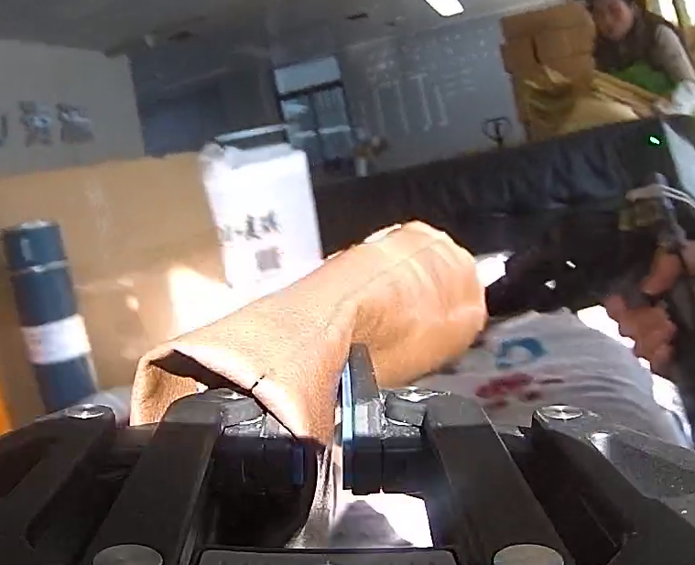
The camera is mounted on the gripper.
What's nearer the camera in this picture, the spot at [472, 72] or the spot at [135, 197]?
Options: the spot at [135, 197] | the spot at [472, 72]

the spot at [135, 197]

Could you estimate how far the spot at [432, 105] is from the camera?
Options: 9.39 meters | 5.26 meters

5.26 meters

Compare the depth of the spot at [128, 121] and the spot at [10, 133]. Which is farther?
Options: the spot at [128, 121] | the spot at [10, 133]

the spot at [128, 121]

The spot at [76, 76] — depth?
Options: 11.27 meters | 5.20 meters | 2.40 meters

5.20 meters

